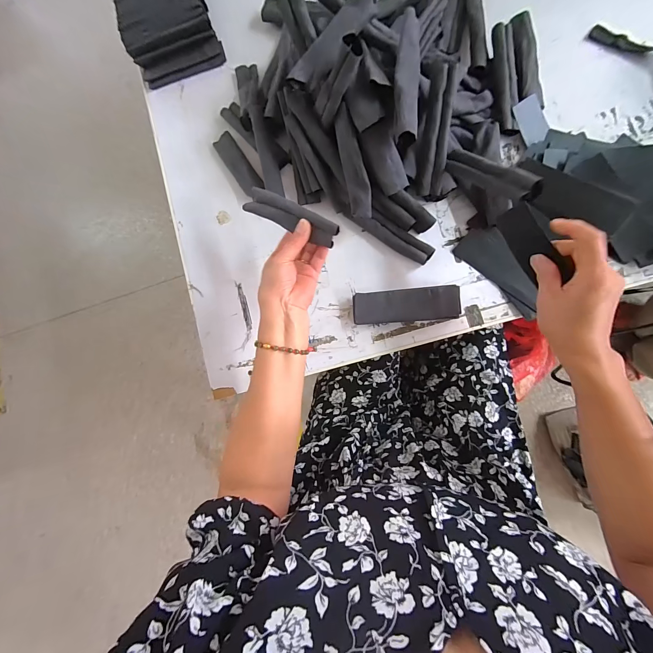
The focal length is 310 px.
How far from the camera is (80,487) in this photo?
147.7cm

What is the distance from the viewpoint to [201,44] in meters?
0.557

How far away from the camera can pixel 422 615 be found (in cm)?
19.6

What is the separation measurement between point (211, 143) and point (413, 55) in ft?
1.177

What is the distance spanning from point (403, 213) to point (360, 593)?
0.442 metres

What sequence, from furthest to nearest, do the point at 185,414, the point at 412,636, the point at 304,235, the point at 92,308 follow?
the point at 92,308 > the point at 185,414 > the point at 304,235 > the point at 412,636

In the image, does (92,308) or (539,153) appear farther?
(92,308)

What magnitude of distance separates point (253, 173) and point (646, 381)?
1.441m

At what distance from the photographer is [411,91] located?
1.230ft

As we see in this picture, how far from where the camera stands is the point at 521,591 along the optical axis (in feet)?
0.682

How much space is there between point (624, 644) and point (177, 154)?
77.2 cm

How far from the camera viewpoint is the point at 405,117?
36.6 centimetres

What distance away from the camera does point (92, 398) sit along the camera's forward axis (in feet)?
4.811

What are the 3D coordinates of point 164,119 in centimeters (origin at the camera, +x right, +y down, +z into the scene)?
(-29.4, -37.7, 56.1)

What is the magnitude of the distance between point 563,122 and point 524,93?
0.076m

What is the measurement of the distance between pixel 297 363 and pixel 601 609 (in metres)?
0.311

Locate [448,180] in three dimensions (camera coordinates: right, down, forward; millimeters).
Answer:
(180, -216, 456)

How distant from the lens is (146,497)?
4.555 ft

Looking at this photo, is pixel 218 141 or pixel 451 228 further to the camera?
pixel 218 141

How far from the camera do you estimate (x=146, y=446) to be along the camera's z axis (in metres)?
1.377

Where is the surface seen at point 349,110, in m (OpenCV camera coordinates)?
(0.030, -0.281, 0.400)

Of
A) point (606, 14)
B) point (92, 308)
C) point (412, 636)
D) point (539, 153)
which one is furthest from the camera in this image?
point (92, 308)
